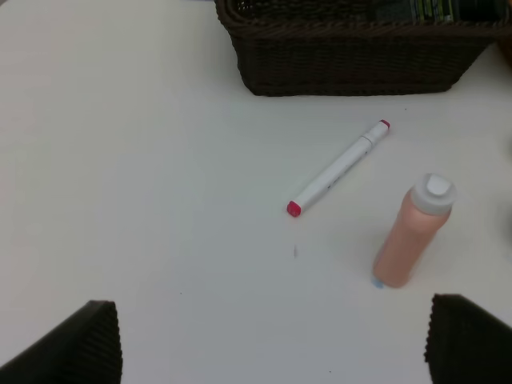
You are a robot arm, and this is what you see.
Turn this photo upside down. Is the pink bottle at [427, 203] then to the left or right of the gripper? Answer: left
For someone standing behind the camera and facing the same way, is the pink bottle at [427, 203] to their right or left of the marker at [324, 182]? Answer: right
